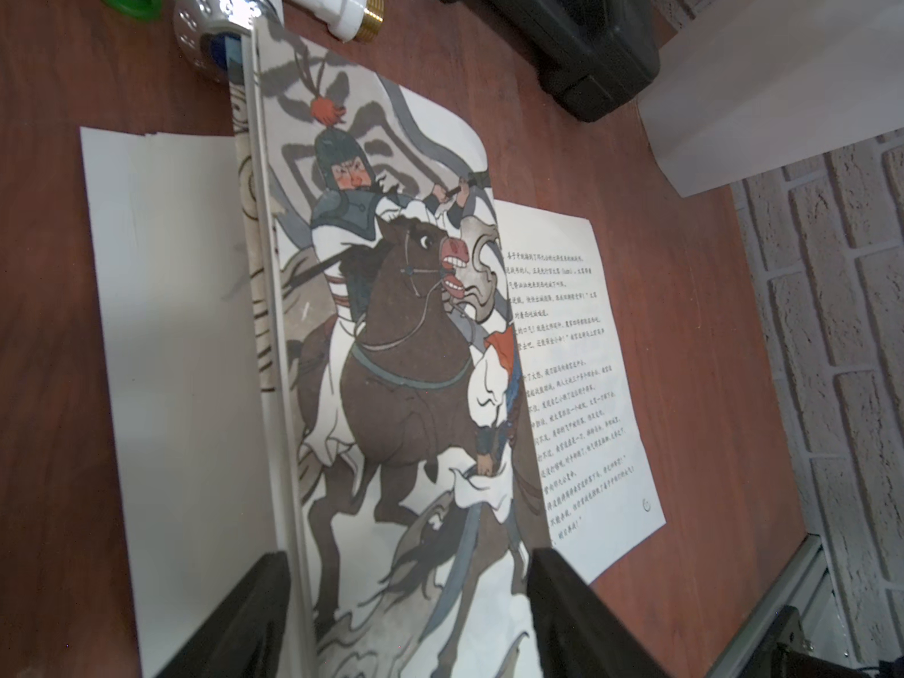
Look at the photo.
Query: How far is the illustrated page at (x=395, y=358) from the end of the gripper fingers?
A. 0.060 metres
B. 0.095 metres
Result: A
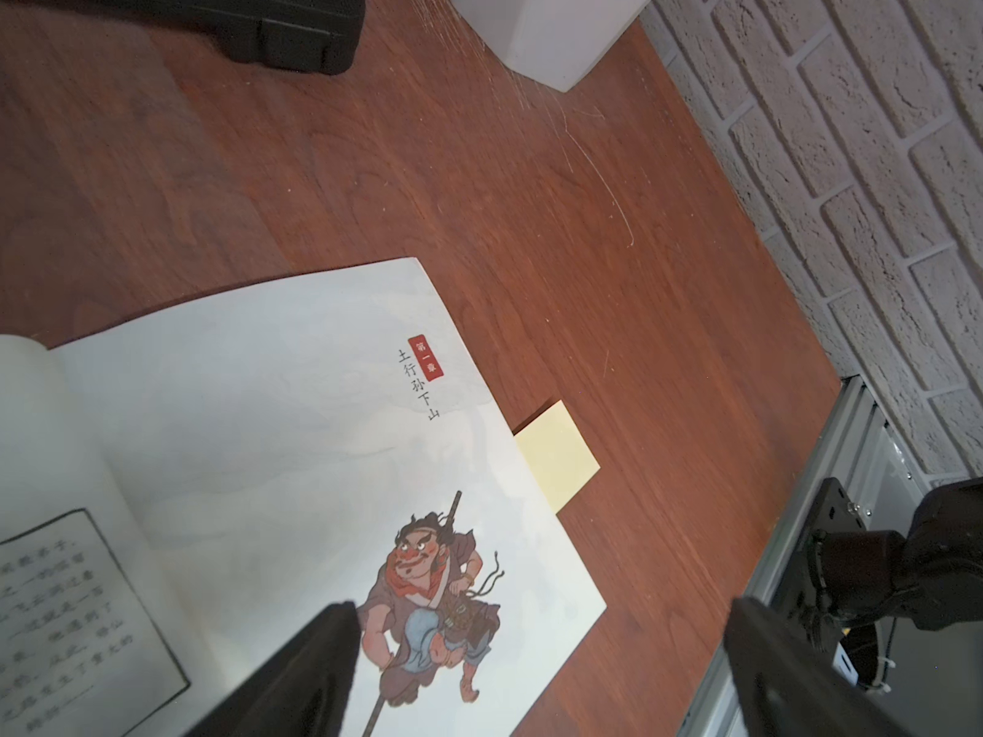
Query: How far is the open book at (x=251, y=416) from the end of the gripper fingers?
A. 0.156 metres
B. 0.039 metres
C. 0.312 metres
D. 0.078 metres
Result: A
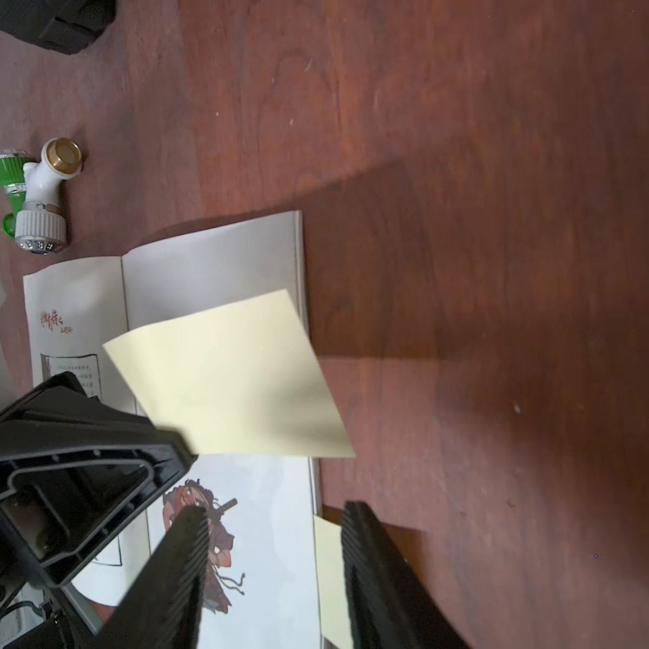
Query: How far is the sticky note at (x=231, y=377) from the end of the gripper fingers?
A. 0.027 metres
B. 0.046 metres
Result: B
